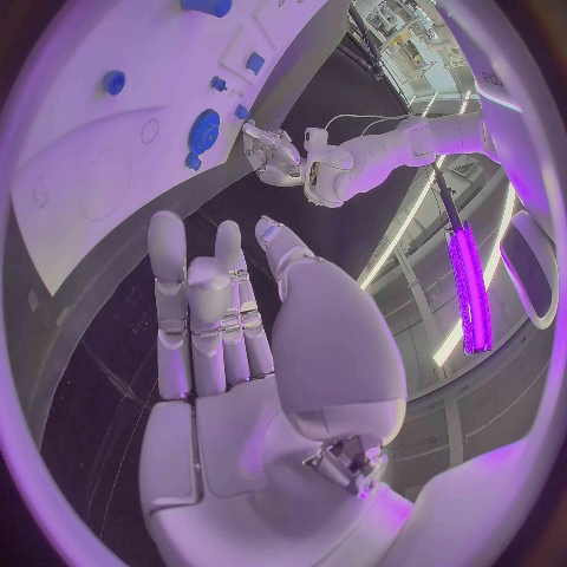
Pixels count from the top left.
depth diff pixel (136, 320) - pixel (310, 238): -674mm
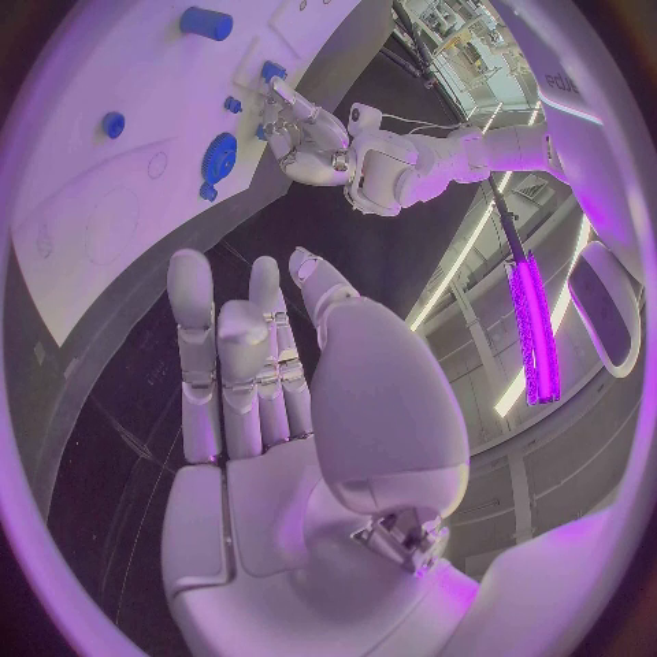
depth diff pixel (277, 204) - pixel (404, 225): -152mm
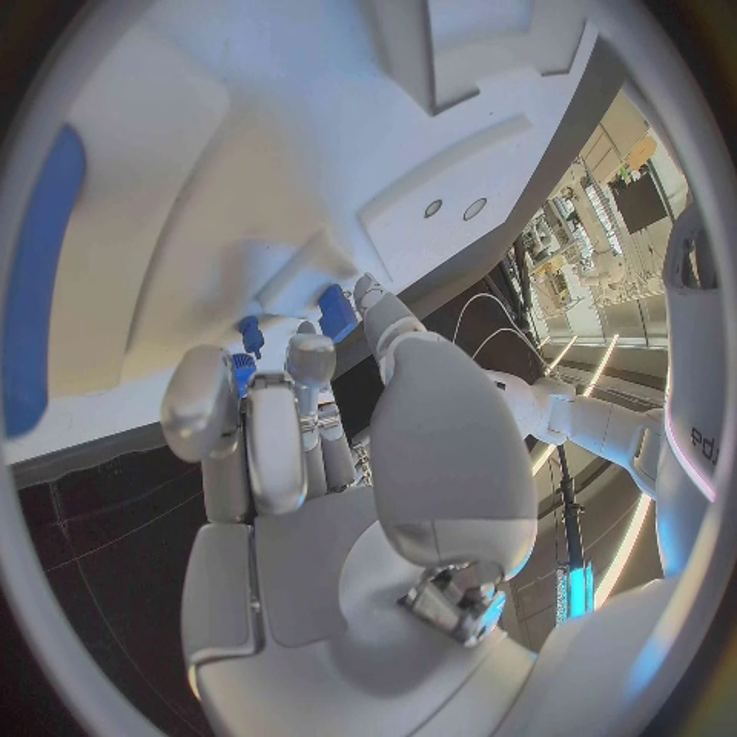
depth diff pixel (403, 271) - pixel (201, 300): 94mm
